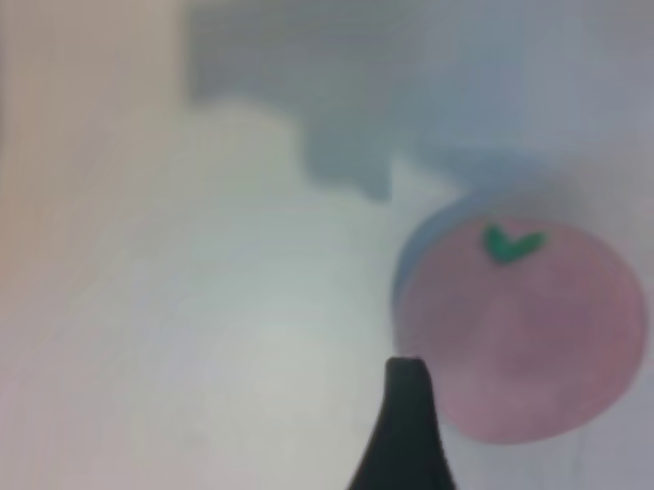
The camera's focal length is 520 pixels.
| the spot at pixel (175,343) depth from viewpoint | 0.215 meters |
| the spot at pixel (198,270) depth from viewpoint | 0.212 meters |
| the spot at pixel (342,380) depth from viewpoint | 0.218 meters |
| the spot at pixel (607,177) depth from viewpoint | 0.212 meters |
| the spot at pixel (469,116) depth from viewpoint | 0.207 meters |
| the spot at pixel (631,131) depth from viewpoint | 0.205 meters |
